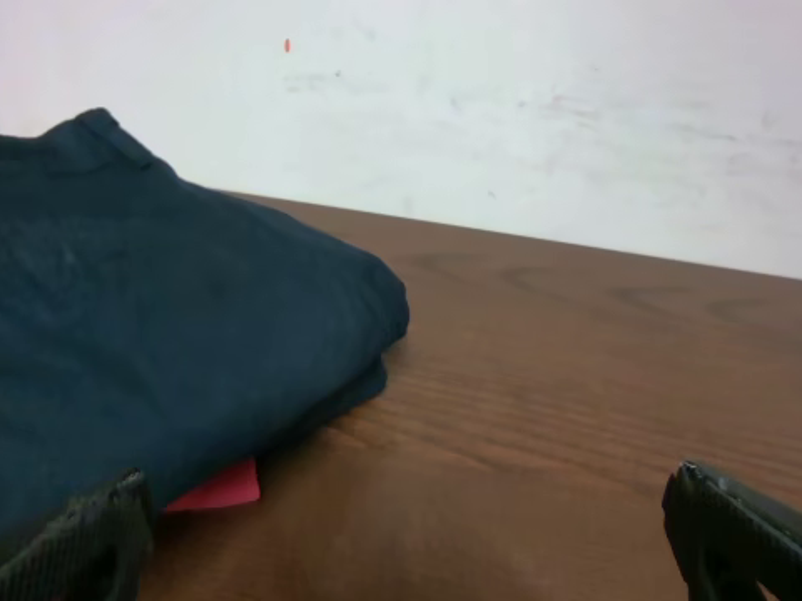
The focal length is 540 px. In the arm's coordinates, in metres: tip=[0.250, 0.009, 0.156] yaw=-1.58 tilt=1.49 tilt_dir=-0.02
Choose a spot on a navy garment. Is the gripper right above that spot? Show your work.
Navy garment: pixel (127, 324)
Going straight down, the gripper lands: below the picture
Error right in the picture: about -0.103 m
Error up in the picture: about 0.110 m
Picture right, in the arm's axes = (cos(yaw), sin(yaw)) = (cos(-1.58), sin(-1.58)) = (-0.009, -1.000)
Picture up, in the arm's axes = (-sin(yaw), cos(yaw)) = (1.000, -0.009)
Move = error right * picture right + error up * picture up = -0.103 * (-0.009, -1.000) + 0.110 * (1.000, -0.009) = (0.111, 0.102) m
Goal = tip + move = (0.250, 0.009) + (0.111, 0.102) = (0.361, 0.111) m
Distance to move = sqrt(0.111^2 + 0.102^2) = 0.151 m
Lined up (within 0.02 m)? 0.151 >= 0.02, so no
